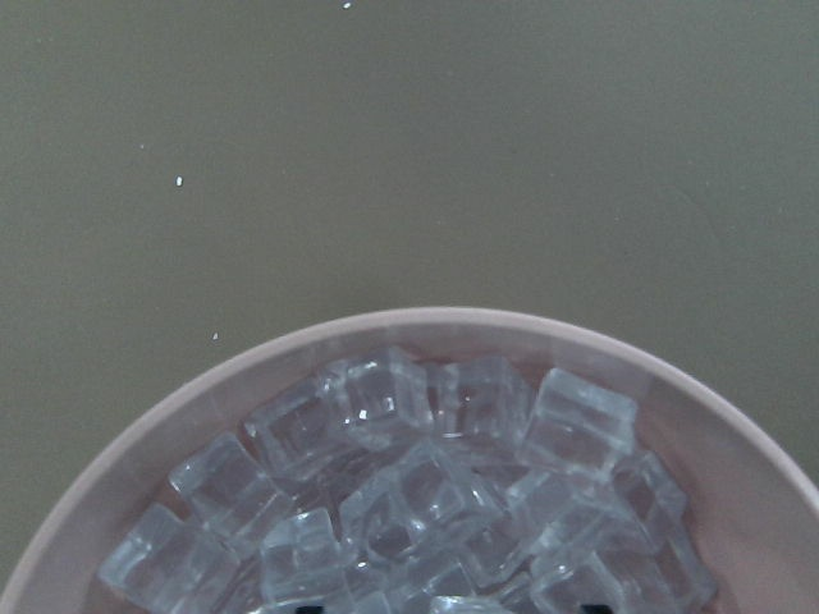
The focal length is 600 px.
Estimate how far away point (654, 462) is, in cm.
16.8
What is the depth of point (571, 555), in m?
0.165
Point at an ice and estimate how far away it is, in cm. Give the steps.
Position in the image: (228, 491)
Endpoints: (194, 455), (265, 532)
Size in the image = √((265 - 194)² + (532 - 455)²) = 105 px
Physical size ≈ 2.9 cm
Depth = focal length × physical size / size in the image = 600 × 2.9 / 105 = 16.6 cm
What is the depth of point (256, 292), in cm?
22.5
